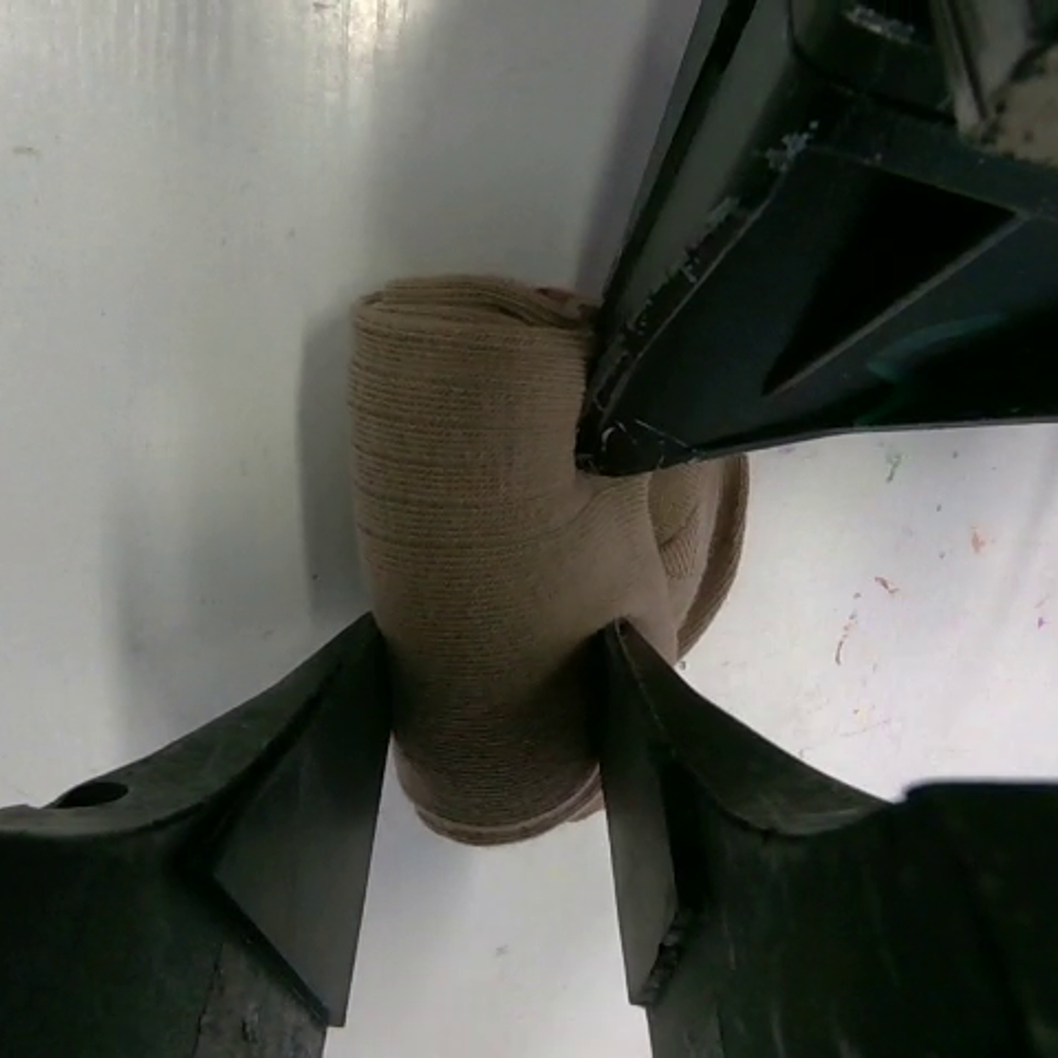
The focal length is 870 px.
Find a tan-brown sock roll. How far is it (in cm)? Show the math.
Position in the image: (501, 552)
Opposite edges: (544, 291), (560, 821)
Apparent span = sqrt((560 - 544)**2 + (821 - 291)**2) = 530 px
Actual span ~ 8.2 cm
Distance from the camera = focal length * actual span / apparent span = 870 * 8.2 / 530 = 13.5 cm
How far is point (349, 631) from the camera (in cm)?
13.5
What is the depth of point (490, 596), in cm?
12.5
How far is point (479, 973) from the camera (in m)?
0.20
